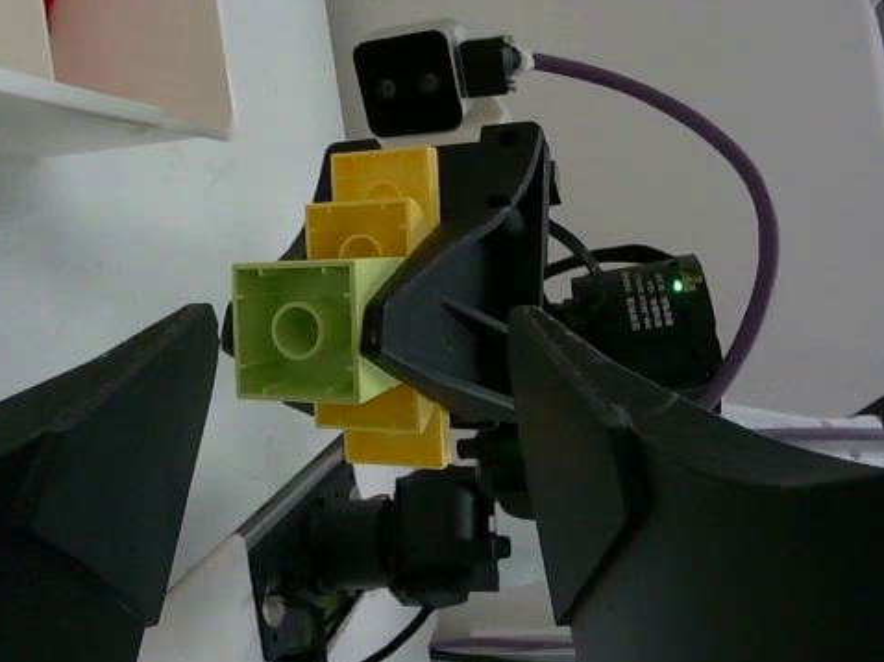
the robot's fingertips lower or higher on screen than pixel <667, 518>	higher
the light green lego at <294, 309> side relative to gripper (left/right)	left
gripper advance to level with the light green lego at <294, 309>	0.5 inches
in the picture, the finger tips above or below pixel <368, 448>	above
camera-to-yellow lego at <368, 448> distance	8.3 inches
